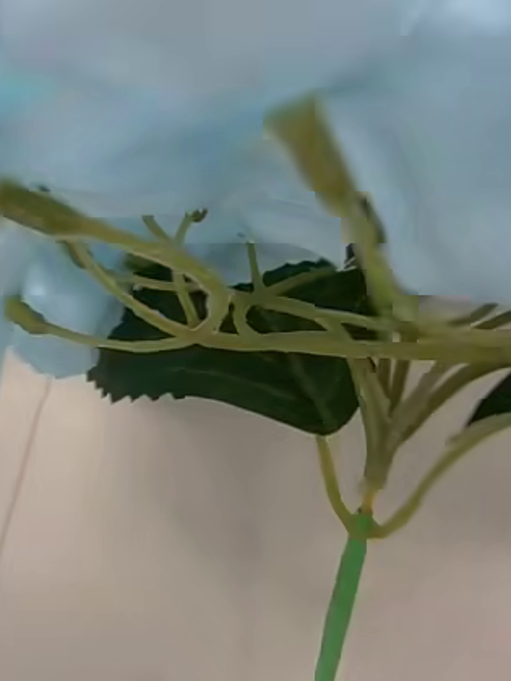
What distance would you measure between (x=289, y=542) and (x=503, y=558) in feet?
0.165

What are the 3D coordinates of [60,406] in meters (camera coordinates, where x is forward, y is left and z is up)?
(0.174, 0.054, -0.018)

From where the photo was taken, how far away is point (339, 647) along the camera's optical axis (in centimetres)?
15.3

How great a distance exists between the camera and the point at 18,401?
17.7cm

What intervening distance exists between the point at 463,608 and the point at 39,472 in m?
0.117

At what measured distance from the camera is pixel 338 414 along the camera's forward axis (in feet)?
0.391

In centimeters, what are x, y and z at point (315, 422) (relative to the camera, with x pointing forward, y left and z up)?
(11.9, -1.1, -1.5)

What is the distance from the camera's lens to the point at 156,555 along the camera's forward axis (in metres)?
0.166

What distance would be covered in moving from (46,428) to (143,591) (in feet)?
0.172

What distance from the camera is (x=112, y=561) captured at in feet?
0.554

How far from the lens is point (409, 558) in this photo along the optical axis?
150 millimetres

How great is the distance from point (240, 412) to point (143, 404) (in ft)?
0.088

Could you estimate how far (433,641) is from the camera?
148 mm

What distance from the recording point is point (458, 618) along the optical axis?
0.147 m

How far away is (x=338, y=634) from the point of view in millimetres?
153

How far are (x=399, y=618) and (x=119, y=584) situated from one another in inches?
2.94

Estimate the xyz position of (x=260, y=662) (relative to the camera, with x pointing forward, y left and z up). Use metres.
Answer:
(0.158, -0.001, -0.083)

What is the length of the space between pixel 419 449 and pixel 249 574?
0.176 ft
